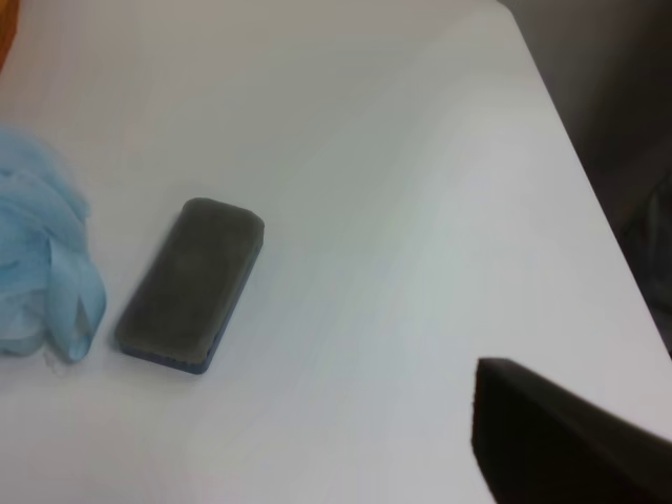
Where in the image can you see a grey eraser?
(190, 287)

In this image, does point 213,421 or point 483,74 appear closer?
point 213,421

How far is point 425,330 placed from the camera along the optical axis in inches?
16.74

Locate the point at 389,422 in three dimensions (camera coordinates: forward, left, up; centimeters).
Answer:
(37.9, -2.8, -9.9)

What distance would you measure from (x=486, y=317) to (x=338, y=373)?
0.369 ft

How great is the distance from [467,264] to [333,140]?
0.162 meters

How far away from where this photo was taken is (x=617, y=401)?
1.319 feet

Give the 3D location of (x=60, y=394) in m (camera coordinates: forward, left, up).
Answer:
(0.372, 0.163, -0.080)

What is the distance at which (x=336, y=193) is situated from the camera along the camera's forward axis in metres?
0.500

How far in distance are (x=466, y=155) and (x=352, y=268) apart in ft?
0.534

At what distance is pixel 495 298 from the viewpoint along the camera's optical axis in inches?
17.55

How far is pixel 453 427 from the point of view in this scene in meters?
0.381

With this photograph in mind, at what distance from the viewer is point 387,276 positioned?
1.483 ft

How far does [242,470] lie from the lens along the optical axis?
0.351m

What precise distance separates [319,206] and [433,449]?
8.04 inches

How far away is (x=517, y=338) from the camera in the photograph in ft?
1.398
